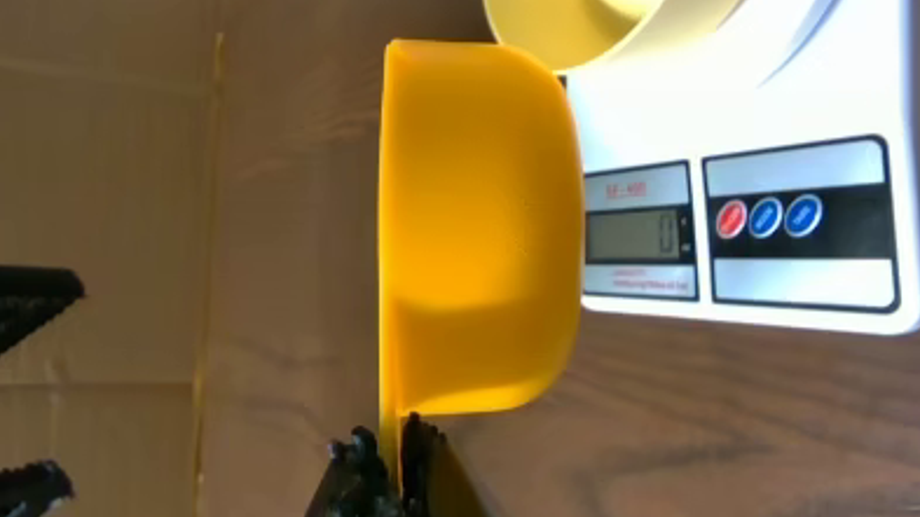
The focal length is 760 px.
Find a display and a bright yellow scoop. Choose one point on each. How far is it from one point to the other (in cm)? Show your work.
Display: pixel (630, 237), depth ≈ 32.2 cm
Bright yellow scoop: pixel (481, 167), depth ≈ 10.4 cm
Offset in the image plane ≈ 9.6 cm
Depth offset = 32.2 − 10.4 = 21.8 cm
Total distance = √(offset in the image plane² + depth offset²) = √(9.6² + 21.8²) = 23.8 cm
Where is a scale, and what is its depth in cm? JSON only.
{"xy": [750, 134], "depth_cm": 27.0}
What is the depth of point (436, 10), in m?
0.52
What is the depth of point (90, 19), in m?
0.95
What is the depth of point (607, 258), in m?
0.34
